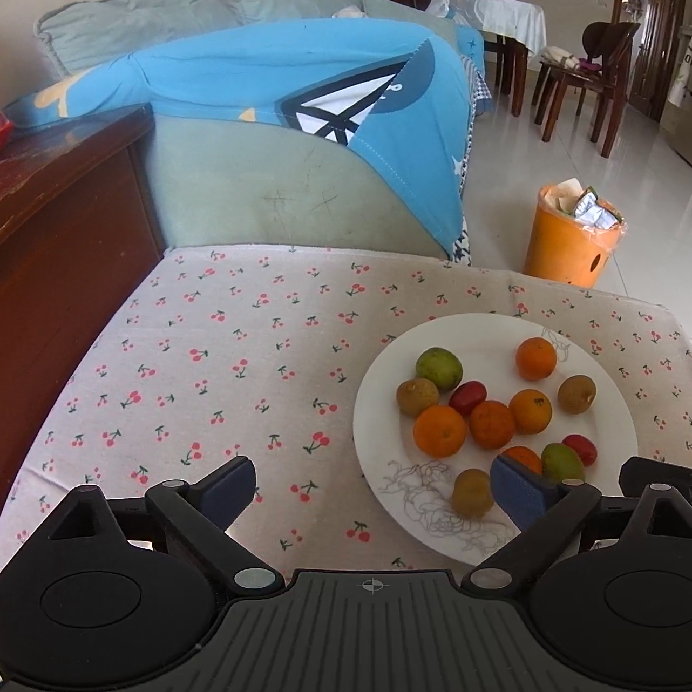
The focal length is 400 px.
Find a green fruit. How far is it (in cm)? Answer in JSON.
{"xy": [441, 366], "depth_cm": 27.3}
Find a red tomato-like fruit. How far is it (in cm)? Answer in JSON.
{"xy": [584, 449], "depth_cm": 24.0}
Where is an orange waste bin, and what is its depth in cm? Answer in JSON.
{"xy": [569, 252], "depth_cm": 70.5}
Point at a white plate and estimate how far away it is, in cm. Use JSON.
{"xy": [411, 483], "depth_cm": 23.7}
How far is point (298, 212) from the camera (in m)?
0.369
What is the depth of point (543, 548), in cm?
6.6
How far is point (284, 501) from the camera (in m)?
0.237
